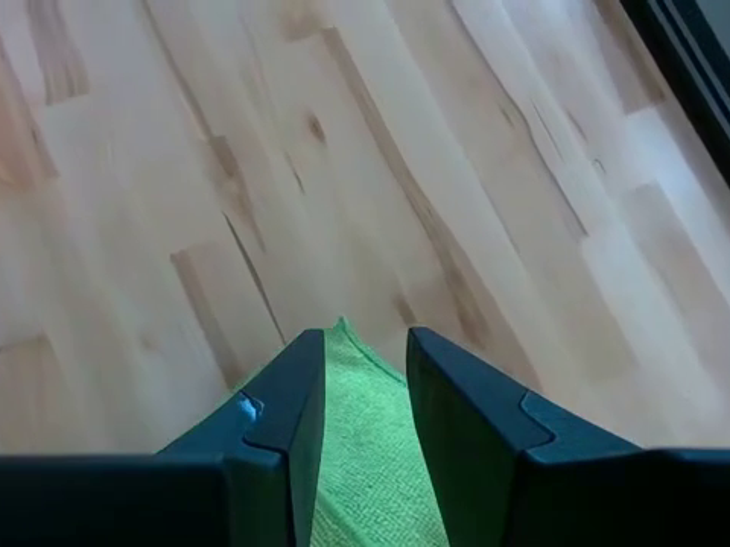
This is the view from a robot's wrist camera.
Query: How far is the spot at (662, 139) from where the picture was taken?
Result: 39.9 cm
Query: The spot at (329, 477) is how far from the camera?
Result: 19.0 cm
Query: Now determine: the spot at (495, 462) or the spot at (149, 66), which is farther from the camera?
Result: the spot at (149, 66)
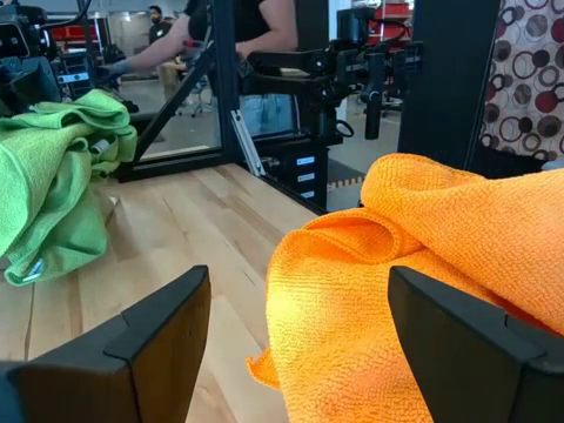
Query: How far is the spot at (371, 272) from where the picture was taken?
Result: 17.7 cm
Query: The spot at (488, 71) is how far from the camera?
Result: 220.1 cm
Query: Now determine: the spot at (193, 355) or the spot at (537, 101), which is farther from the camera?
Result: the spot at (537, 101)
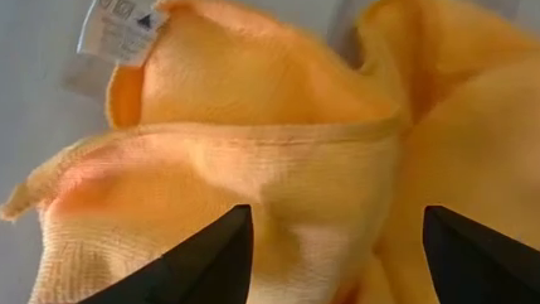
Query: How far is the spot at (400, 288) from where the picture was taken?
Result: 14.1 cm
Query: The spot at (452, 263) is how far from the camera?
Result: 8.6 cm
Query: Now determine: the spot at (159, 58) or the spot at (19, 100), which is farther from the camera?
Result: the spot at (19, 100)
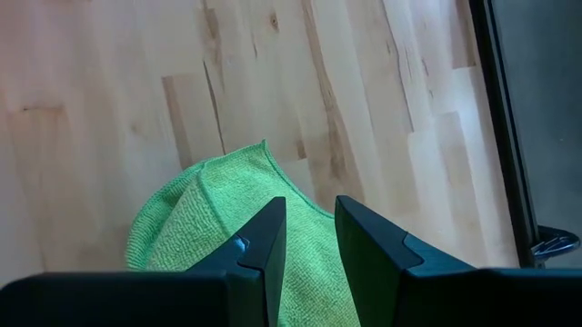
Query: How far is the spot at (438, 298) from where the picture was taken?
Result: 4.9 cm
Query: The spot at (323, 64) is how far from the camera?
Result: 34.0 cm
Query: Now determine: the spot at (296, 97) or the spot at (495, 94), which is farther from the camera?
Result: the spot at (495, 94)
